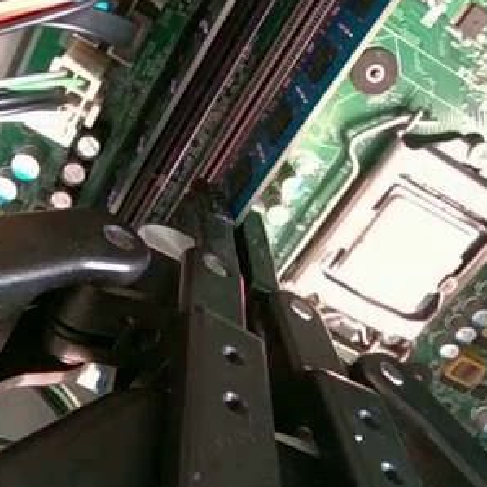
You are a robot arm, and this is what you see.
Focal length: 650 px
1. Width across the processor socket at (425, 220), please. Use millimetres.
55 mm
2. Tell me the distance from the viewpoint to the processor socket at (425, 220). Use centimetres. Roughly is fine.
Approximately 18 cm.
